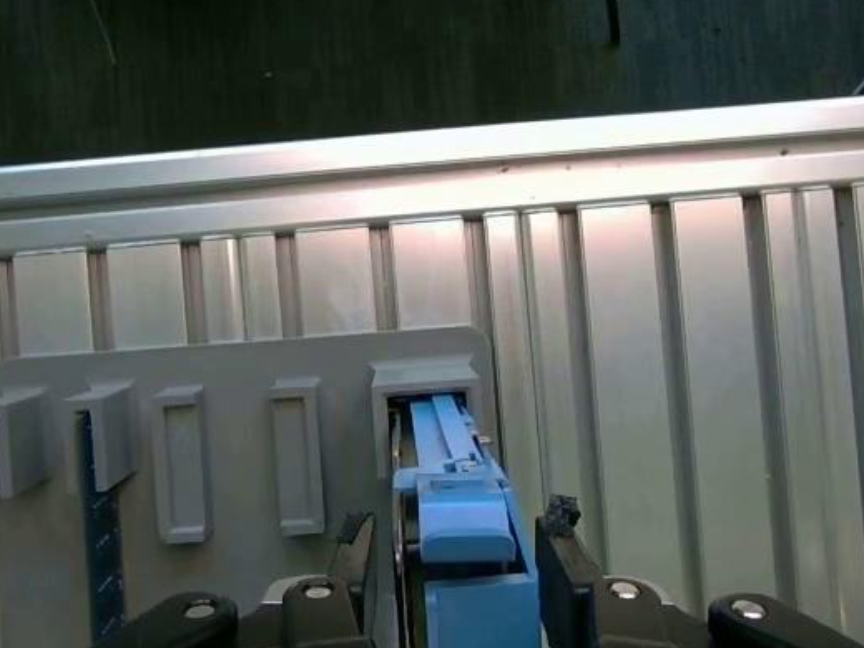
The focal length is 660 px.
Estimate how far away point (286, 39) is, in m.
1.099
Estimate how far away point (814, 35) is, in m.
1.124
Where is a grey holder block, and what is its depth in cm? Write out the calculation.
Location: (176, 424)
Edges: (176, 388), (186, 542)
Apparent size = √((186 - 176)² + (542 - 388)²) = 154 px
Physical size ≈ 6.0 cm
Depth = focal length · physical size / apparent size = 660 · 6.0 / 154 = 25.7 cm
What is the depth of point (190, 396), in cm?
25.4
